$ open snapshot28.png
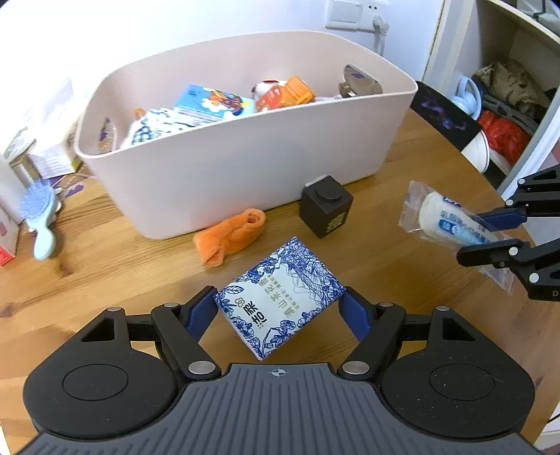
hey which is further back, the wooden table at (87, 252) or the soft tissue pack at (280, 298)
The wooden table
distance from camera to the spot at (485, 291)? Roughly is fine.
0.21m
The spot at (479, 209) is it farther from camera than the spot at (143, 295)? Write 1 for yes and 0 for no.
1
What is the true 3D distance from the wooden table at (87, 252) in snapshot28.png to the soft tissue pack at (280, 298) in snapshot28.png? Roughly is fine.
0.21m
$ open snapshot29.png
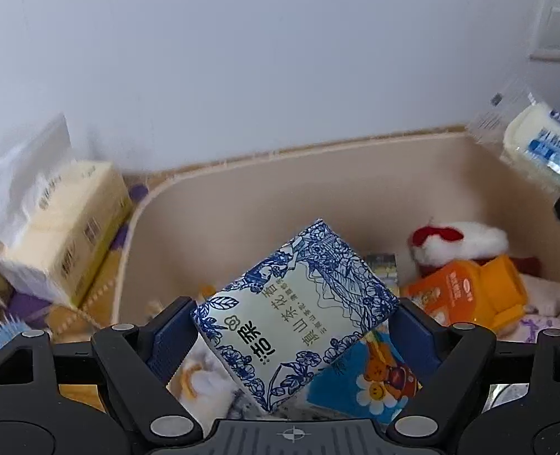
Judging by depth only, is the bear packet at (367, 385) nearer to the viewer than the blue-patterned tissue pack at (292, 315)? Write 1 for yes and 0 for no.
0
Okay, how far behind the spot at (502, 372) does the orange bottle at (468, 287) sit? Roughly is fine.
0.14m
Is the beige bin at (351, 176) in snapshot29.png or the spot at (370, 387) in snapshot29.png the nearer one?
The spot at (370, 387) in snapshot29.png
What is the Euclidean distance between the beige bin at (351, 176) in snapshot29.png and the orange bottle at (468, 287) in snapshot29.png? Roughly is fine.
0.10m
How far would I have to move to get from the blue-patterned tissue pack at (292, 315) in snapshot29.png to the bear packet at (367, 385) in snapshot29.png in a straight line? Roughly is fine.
0.06m
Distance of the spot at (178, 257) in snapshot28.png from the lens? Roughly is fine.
0.22m
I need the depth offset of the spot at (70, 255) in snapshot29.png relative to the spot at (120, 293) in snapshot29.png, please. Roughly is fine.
0.11m
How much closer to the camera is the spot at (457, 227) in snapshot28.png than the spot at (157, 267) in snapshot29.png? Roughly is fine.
0.07m
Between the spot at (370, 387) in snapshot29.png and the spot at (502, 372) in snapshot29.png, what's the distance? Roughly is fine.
0.09m
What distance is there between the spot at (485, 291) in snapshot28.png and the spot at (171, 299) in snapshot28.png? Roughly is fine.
0.31m
